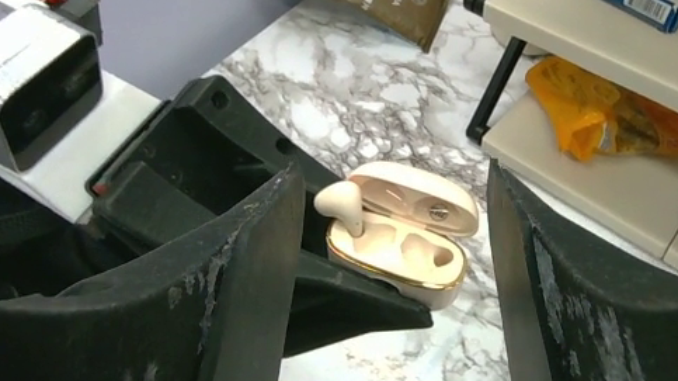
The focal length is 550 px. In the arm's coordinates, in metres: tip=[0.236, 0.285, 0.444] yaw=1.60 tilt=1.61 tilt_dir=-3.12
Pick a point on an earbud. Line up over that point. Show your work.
Earbud: pixel (339, 201)
Spot straight below the gripper: (414, 288)
Error right in the picture ~ -0.026 m
Error up in the picture ~ 0.028 m
Picture right, in the arm's axes = (cos(yaw), sin(yaw)) = (cos(1.60), sin(1.60)) = (-0.029, 1.000)
Picture up, in the arm's axes = (-sin(yaw), cos(yaw)) = (-1.000, -0.029)
Move = error right * picture right + error up * picture up = -0.026 * (-0.029, 1.000) + 0.028 * (-1.000, -0.029) = (-0.027, -0.027) m
New position = tip + move = (0.236, 0.285) + (-0.027, -0.027) = (0.209, 0.258) m
Length of the move = sqrt((-0.027)**2 + (-0.027)**2) = 0.038 m
Lined up already (within 0.02 m)? 0.038 >= 0.02, so no
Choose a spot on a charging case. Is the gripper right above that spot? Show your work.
Charging case: pixel (417, 211)
Spot straight below the gripper: (414, 288)
Error right in the picture ~ 0.002 m
Error up in the picture ~ 0.028 m
Picture right, in the arm's axes = (cos(yaw), sin(yaw)) = (cos(1.60), sin(1.60)) = (-0.029, 1.000)
Picture up, in the arm's axes = (-sin(yaw), cos(yaw)) = (-1.000, -0.029)
Move = error right * picture right + error up * picture up = 0.002 * (-0.029, 1.000) + 0.028 * (-1.000, -0.029) = (-0.028, 0.001) m
New position = tip + move = (0.236, 0.285) + (-0.028, 0.001) = (0.208, 0.286) m
Length of the move = sqrt((-0.028)**2 + 0.001**2) = 0.028 m
Lined up (within 0.02 m)? 0.028 >= 0.02, so no
